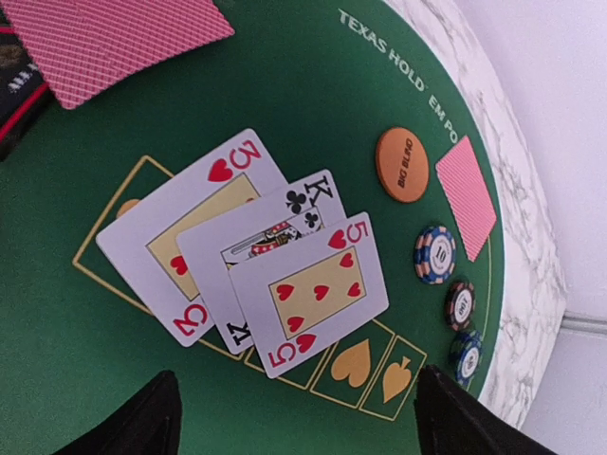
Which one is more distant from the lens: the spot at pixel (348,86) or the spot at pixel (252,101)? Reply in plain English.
Of the spot at pixel (348,86) and the spot at pixel (252,101), the one sitting further away is the spot at pixel (348,86).

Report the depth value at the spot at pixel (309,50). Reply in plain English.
From where the picture was taken, the spot at pixel (309,50) is about 17.1 centimeters away.

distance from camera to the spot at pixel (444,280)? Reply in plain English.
From where the picture was taken, the spot at pixel (444,280) is about 21.7 centimeters away.

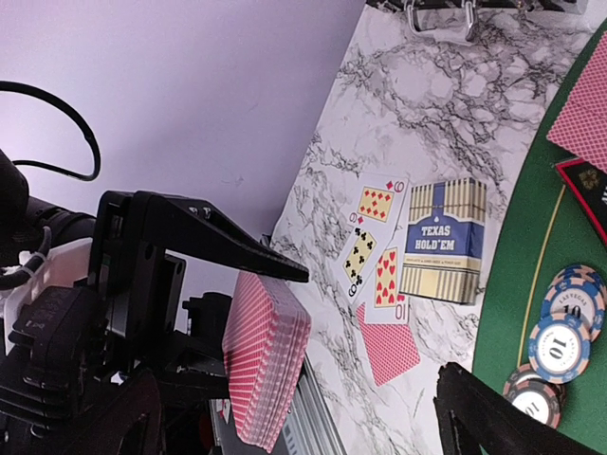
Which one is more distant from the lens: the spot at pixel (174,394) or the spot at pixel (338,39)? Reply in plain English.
Of the spot at pixel (174,394) and the spot at pixel (338,39), the one sitting further away is the spot at pixel (338,39).

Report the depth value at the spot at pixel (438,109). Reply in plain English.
From where the picture was taken, the spot at pixel (438,109) is about 27.3 centimeters away.

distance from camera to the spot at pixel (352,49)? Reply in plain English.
From where the picture was taken, the spot at pixel (352,49) is about 45.0 centimeters away.

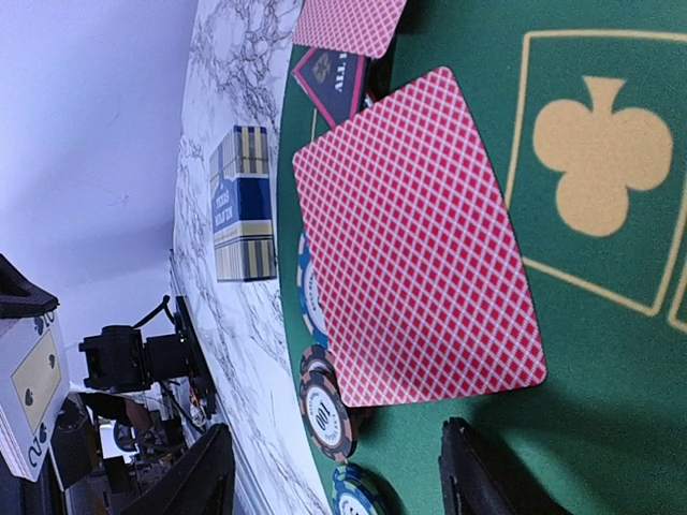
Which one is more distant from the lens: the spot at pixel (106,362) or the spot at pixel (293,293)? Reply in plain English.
Of the spot at pixel (106,362) and the spot at pixel (293,293), the one sitting further away is the spot at pixel (106,362).

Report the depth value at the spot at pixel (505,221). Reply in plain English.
From where the picture was taken, the spot at pixel (505,221) is about 8.2 centimeters away.

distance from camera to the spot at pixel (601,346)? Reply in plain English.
From where the picture was taken, the spot at pixel (601,346) is about 6.3 centimeters away.

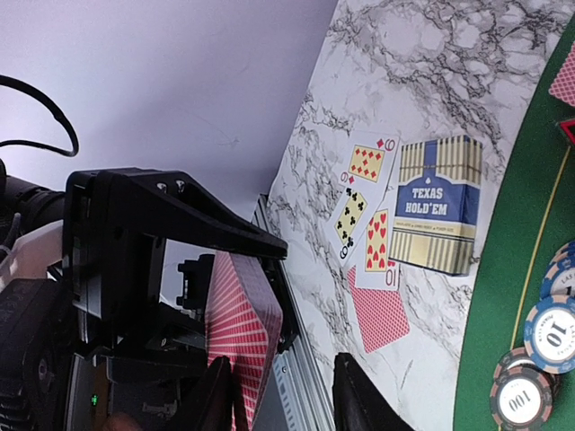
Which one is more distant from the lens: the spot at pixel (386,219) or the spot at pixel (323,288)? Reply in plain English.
Of the spot at pixel (386,219) and the spot at pixel (323,288), the one sitting further away is the spot at pixel (323,288).

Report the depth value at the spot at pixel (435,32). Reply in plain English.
From where the picture was taken, the spot at pixel (435,32) is about 21.6 centimeters away.

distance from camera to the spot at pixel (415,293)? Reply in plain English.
From where the picture was taken, the spot at pixel (415,293) is about 21.8 centimeters away.

